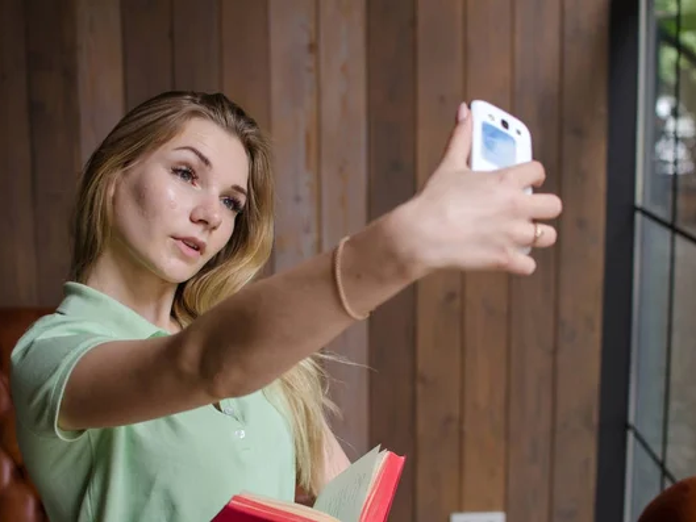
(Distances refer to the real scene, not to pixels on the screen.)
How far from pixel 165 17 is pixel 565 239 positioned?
1.19 meters

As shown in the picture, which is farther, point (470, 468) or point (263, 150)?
point (470, 468)

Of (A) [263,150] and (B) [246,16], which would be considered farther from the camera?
(B) [246,16]

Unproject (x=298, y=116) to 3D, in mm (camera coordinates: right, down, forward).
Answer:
(-129, -372, 2496)

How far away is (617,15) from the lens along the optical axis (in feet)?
8.24

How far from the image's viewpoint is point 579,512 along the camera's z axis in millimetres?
2746

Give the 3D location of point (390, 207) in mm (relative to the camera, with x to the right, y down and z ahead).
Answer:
(110, -141, 2536)

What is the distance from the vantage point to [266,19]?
2462 millimetres

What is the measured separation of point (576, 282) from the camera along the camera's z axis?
2619 millimetres

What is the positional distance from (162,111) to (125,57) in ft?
4.36

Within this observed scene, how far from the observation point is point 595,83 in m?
2.54

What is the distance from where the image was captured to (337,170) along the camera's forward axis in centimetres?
252

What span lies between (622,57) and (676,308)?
678 mm

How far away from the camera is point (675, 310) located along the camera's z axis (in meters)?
2.34

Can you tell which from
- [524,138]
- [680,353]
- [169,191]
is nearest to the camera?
[524,138]

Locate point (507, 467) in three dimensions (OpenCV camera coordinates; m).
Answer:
(0.44, 0.57, 2.69)

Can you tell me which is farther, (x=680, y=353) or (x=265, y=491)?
(x=680, y=353)

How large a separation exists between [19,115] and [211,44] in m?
0.51

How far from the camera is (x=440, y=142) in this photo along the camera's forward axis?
2526 millimetres

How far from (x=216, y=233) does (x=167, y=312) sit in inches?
6.4

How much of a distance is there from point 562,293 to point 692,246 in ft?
1.61

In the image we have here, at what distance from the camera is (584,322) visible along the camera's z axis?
264 centimetres

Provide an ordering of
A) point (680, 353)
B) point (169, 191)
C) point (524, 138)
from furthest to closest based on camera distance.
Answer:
1. point (680, 353)
2. point (169, 191)
3. point (524, 138)
